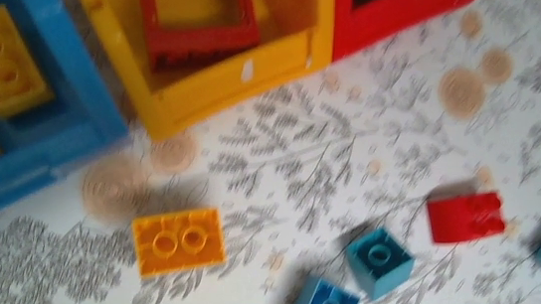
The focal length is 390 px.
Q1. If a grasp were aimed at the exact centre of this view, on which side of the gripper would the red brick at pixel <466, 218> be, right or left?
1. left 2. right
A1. 2.

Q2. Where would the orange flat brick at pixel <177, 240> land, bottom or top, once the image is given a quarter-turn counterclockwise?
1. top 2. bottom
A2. 2.

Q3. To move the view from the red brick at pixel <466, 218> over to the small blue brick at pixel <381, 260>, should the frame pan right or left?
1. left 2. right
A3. 1.

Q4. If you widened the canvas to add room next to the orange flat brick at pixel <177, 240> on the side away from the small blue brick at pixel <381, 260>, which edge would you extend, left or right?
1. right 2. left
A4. 2.

